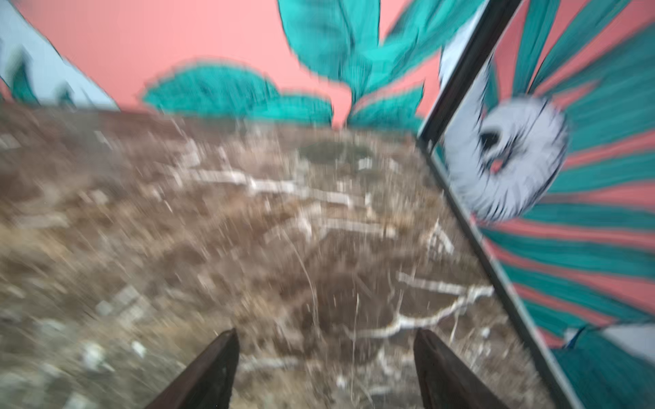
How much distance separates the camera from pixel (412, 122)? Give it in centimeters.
48.0 cm
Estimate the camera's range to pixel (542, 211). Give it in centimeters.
28.5 cm
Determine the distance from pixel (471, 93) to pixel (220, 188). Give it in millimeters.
431 mm
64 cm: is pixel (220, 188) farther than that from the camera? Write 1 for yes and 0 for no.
0
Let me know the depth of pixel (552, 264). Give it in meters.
0.272 m
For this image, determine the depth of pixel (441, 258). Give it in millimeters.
280 mm
